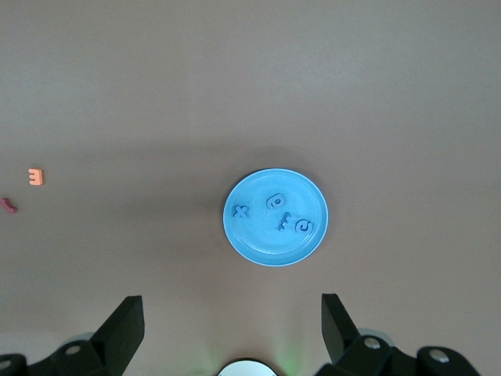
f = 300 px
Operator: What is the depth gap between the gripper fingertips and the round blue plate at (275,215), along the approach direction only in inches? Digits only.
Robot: 16.7
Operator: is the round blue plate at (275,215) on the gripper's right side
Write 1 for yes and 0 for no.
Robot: 1
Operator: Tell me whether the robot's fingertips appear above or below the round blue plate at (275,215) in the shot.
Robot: below
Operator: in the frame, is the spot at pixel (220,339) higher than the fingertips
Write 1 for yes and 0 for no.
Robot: 0
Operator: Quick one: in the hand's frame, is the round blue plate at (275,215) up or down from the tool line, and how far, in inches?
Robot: 1.6 down
